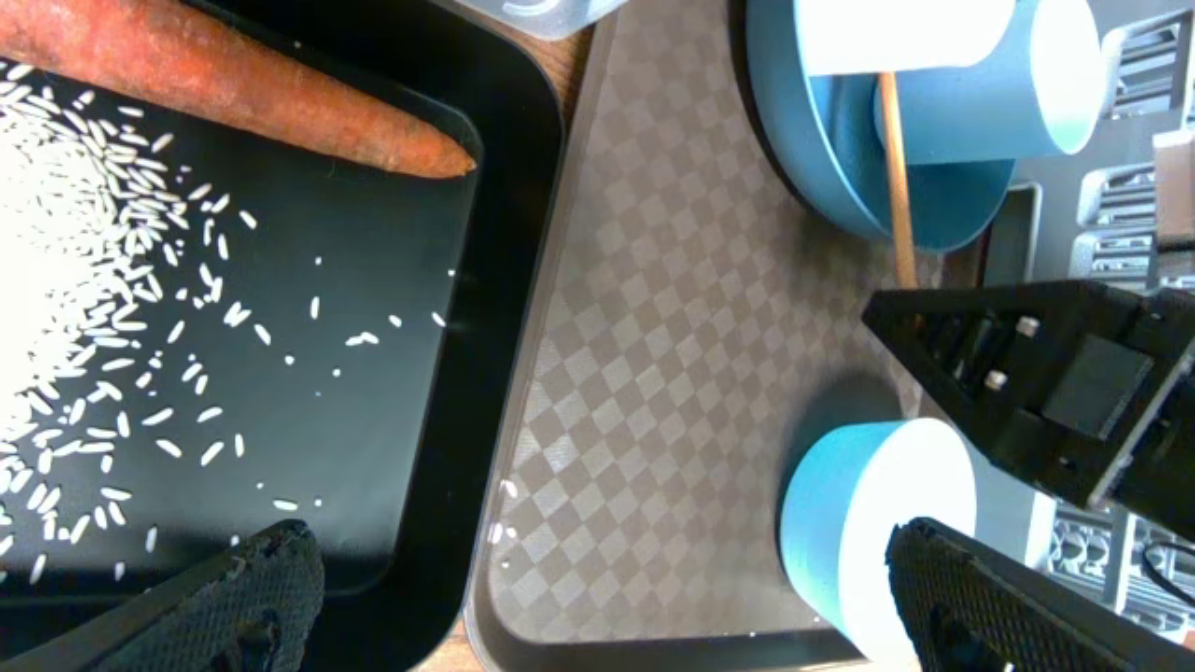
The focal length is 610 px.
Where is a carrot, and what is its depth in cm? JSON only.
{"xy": [152, 49], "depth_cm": 14.1}
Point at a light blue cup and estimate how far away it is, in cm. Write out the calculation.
Pixel: (885, 475)
Edge pixels: (828, 620), (924, 419)
Span in the image = √((924 - 828)² + (620 - 419)²) = 223 px
Physical span ≈ 10.4 cm
Depth = focal length × physical span / span in the image = 610 × 10.4 / 223 = 28.4 cm
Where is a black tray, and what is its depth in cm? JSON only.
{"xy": [404, 49], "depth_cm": 18.0}
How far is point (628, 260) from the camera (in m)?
0.25
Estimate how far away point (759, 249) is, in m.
0.29
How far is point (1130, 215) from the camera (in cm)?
35.3
